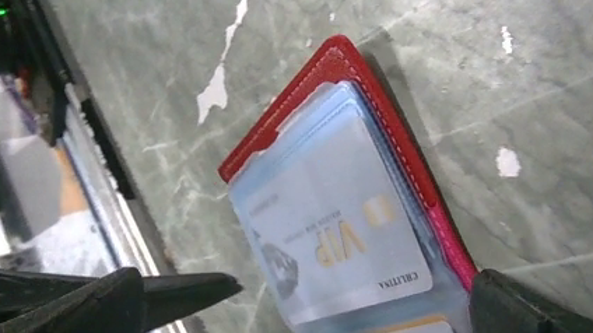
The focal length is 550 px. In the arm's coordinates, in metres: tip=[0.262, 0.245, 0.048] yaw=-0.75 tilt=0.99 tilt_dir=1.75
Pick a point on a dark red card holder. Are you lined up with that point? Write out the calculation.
Dark red card holder: at (337, 62)
Where the gripper would land, going straight down: (387, 247)
Error right in the picture: about -0.021 m
Error up in the picture: about 0.053 m
Picture right, in the arm's axes = (cos(yaw), sin(yaw)) = (cos(-0.75), sin(-0.75)) = (0.732, -0.682)
Picture up, in the arm's axes = (-sin(yaw), cos(yaw)) = (0.682, 0.732)
Move = error right * picture right + error up * picture up = -0.021 * (0.732, -0.682) + 0.053 * (0.682, 0.732) = (0.021, 0.053) m
Goal = tip + move = (0.262, 0.245) + (0.021, 0.053) = (0.283, 0.298) m
Length of the move = sqrt(0.021^2 + 0.053^2) = 0.057 m
Lined up (within 0.02 m)? 0.057 >= 0.02, so no
